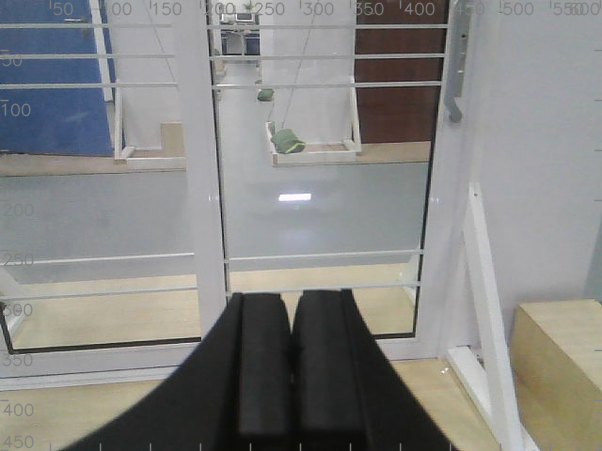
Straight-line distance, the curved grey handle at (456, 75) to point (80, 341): 1.30m.
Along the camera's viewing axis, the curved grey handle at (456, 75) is 1.18m out.
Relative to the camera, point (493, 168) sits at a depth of 1.29m.
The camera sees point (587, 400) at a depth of 1.13m.
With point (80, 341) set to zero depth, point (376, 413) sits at -1.33m.
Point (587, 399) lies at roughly 1.13m from the camera.
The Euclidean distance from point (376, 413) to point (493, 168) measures 1.33m.
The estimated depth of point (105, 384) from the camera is 1.39m.
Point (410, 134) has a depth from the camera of 1.25m.
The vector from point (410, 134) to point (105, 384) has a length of 1.13m.
